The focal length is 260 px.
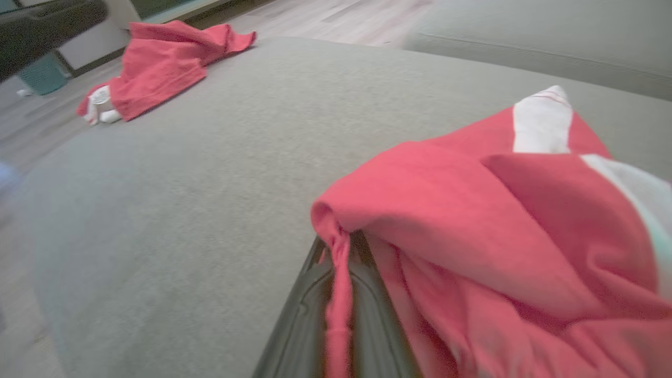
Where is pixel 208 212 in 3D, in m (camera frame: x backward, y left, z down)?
(-0.196, 0.098, 0.002)

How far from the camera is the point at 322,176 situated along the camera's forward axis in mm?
196

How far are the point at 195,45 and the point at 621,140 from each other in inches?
19.66

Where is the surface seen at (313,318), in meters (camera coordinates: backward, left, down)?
(-0.065, 0.006, 0.028)

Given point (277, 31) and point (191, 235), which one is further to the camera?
point (277, 31)

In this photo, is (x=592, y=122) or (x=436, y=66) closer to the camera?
(x=592, y=122)

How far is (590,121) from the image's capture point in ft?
0.654

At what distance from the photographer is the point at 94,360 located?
0.157 meters

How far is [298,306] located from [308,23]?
1968 mm

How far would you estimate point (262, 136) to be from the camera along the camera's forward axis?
0.792ft

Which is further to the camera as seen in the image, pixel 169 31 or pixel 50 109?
pixel 50 109

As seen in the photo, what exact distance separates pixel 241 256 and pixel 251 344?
0.054 meters

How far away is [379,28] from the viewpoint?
4.679 feet

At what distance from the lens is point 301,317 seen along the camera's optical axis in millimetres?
65

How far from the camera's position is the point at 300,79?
0.308 meters

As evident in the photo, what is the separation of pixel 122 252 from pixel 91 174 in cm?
13.7

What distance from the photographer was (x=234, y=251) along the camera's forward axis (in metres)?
0.172

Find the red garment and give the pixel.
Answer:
(472, 209)
